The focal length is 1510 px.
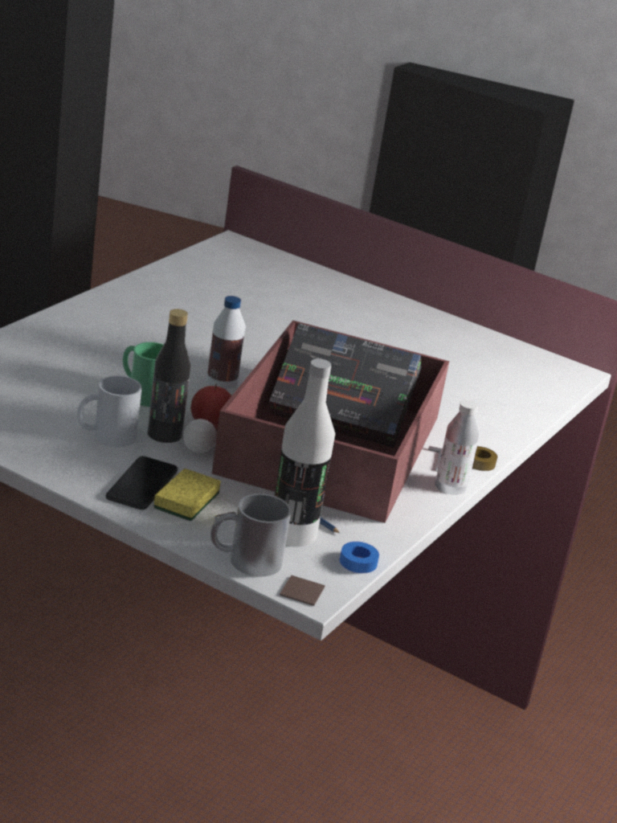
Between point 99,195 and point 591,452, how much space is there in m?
3.221

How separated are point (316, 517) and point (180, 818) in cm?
96.8

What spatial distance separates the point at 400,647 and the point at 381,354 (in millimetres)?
1139

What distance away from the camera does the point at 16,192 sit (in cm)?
363.0

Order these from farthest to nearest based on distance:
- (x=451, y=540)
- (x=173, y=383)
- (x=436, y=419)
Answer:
(x=451, y=540), (x=436, y=419), (x=173, y=383)

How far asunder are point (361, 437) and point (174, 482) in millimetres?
404

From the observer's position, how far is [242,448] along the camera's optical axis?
8.054 feet

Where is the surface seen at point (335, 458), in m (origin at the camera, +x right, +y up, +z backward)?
(0.043, -0.075, -2.412)

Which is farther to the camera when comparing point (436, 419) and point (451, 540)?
point (451, 540)

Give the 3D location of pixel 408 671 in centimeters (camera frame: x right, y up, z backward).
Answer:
(23.4, -60.8, -352.7)

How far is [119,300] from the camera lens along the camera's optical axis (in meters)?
3.031

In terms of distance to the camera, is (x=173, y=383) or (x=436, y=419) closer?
(x=173, y=383)

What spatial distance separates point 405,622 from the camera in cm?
356.0

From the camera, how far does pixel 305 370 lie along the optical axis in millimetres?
2668

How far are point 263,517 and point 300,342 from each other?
0.492 meters

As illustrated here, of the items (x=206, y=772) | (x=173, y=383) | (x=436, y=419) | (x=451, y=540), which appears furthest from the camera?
(x=451, y=540)

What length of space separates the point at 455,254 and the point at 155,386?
35.13 inches

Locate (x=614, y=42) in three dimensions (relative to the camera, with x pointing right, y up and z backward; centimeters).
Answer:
(102.7, 123.7, -505.2)

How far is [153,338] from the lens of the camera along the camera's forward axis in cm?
290.1

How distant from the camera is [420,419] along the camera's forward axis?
8.304ft

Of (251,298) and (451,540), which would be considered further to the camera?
(451,540)

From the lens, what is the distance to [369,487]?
2417mm

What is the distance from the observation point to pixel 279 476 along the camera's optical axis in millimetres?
2305
